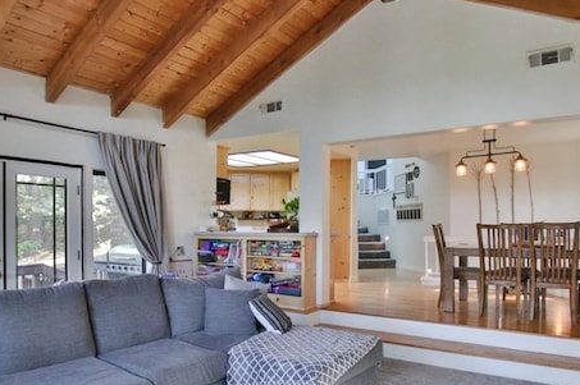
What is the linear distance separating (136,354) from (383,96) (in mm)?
3614

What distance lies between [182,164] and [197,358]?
347cm

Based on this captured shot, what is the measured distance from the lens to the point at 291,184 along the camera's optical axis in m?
9.16

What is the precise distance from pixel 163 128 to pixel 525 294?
15.2ft

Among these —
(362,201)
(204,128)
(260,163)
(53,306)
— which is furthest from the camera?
(362,201)

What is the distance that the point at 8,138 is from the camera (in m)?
4.25

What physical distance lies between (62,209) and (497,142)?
643 centimetres

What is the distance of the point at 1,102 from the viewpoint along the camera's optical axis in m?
4.21

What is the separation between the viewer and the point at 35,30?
3979mm

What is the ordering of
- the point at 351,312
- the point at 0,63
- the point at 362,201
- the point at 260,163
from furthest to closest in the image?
the point at 362,201 → the point at 260,163 → the point at 351,312 → the point at 0,63

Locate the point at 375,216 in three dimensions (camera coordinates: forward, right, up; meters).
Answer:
(11.42, 2.24, -0.64)

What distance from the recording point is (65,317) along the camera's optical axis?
2.85m

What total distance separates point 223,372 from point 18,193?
2.79 metres

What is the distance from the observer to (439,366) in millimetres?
3918

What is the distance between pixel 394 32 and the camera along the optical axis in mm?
4953

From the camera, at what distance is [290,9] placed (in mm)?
4499

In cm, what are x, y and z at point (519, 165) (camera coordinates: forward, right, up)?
(576, 304, 36)

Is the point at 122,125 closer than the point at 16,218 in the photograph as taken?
No

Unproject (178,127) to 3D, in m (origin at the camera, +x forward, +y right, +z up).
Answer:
(5.88, -1.44, 0.84)

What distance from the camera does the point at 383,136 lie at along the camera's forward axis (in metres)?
4.94

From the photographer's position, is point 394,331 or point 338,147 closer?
point 394,331

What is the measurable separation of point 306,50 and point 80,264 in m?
3.53

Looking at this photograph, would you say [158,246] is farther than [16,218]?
Yes
